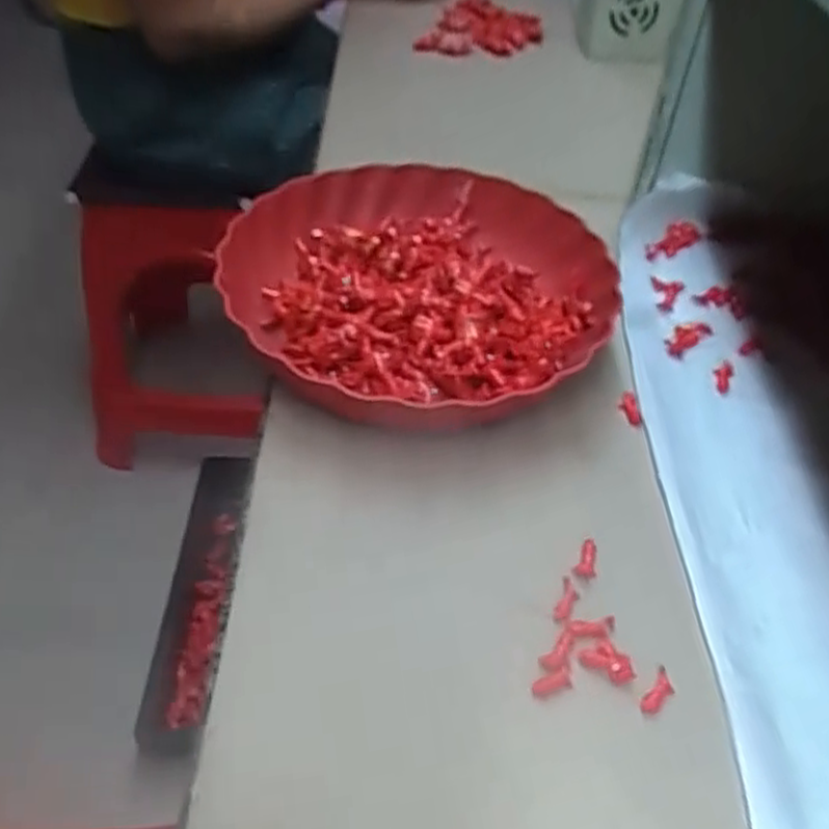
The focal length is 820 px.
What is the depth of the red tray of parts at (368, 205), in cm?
52.2
